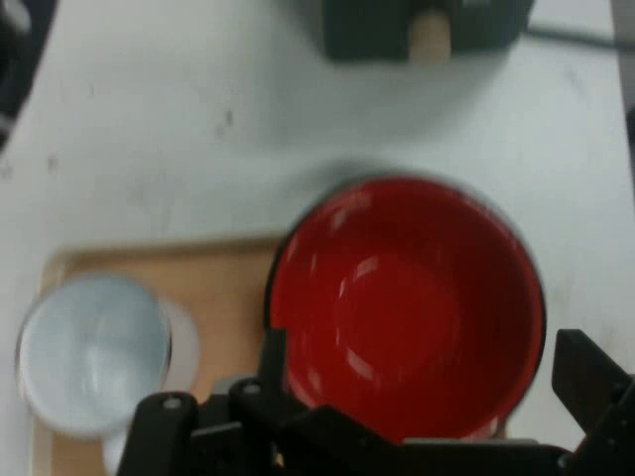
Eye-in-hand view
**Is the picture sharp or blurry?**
Rather blurry

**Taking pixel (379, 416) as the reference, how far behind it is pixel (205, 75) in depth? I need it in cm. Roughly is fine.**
13cm

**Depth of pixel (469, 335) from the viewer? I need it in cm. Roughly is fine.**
32cm

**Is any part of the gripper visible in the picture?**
Yes, along the bottom edge

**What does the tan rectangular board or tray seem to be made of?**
It seems to be made of wood.

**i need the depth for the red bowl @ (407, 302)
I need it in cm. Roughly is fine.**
34cm

